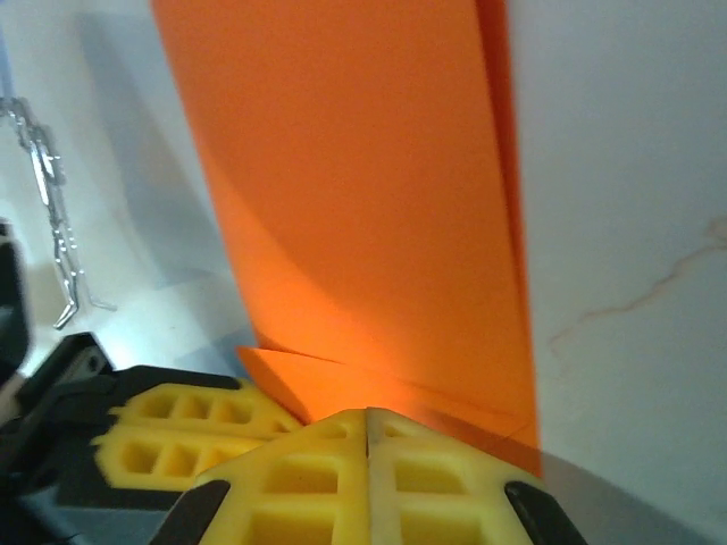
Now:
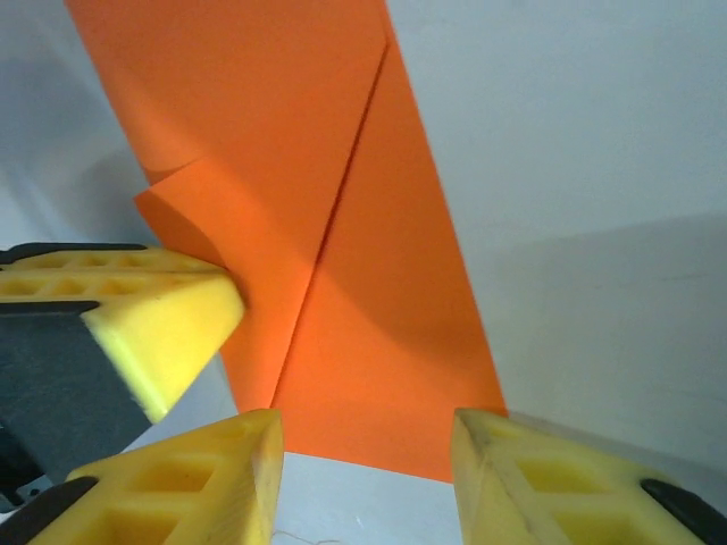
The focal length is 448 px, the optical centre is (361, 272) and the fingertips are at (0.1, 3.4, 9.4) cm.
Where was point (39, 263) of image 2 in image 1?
[149, 407]
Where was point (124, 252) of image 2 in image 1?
[223, 392]
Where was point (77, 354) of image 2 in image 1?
out of view
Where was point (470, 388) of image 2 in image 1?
out of view
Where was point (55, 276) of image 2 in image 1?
[168, 438]
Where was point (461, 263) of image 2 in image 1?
out of view
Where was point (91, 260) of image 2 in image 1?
[195, 402]
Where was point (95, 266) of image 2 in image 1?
[200, 418]
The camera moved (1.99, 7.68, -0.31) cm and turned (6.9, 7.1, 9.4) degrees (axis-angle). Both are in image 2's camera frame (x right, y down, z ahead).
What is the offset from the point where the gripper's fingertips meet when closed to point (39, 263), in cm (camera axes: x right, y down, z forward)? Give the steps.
In image 1: (149, 407)
Lens distortion: small
Corrected for the turn = (149, 407) rotated by (-6.9, -7.1, -9.4) degrees = (97, 523)
Disparity in y = 523 - 263 = 260 px
Pixels from centre = 523 - 272 = 251 px
Depth = (focal length × move down - pixels from centre × move ahead) / disparity = (448 × 7.68 - 251 × (-0.31)) / 260 = (3440.64 - (-77.81)) / 260 = 3518.45 / 260 = 13.5 cm
Right of the camera = (x - centre x) × depth / focal length = (39 - 361) × 13.5 / 448 = -9.7 cm
Down from the camera = (y - centre y) × depth / focal length = (263 - 272) × 13.5 / 448 = -0.3 cm
From the fingertips = (right, down, depth) - fingertips = (-9.7, -0.3, 13.5) - (0.1, 3.4, 9.4) = (-9.8, -3.7, 4.1) cm
Between the fingers? no
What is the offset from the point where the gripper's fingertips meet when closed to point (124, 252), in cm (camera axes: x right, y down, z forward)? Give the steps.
In image 1: (223, 392)
Lens distortion: small
Corrected for the turn = (223, 392) rotated by (-6.9, -7.1, -9.4) degrees = (180, 487)
Disparity in y = 487 - 252 = 235 px
Pixels from centre = 487 - 272 = 215 px
Depth = (focal length × move down - pixels from centre × move ahead) / disparity = (448 × 7.68 - 215 × (-0.31)) / 235 = (3440.64 - (-66.65)) / 235 = 3507.29 / 235 = 14.9 cm
Right of the camera = (x - centre x) × depth / focal length = (124 - 361) × 14.9 / 448 = -7.9 cm
Down from the camera = (y - centre y) × depth / focal length = (252 - 272) × 14.9 / 448 = -0.7 cm
From the fingertips = (right, down, depth) - fingertips = (-7.9, -0.7, 14.9) - (0.1, 3.4, 9.4) = (-8.0, -4.1, 5.5) cm
Between the fingers? no
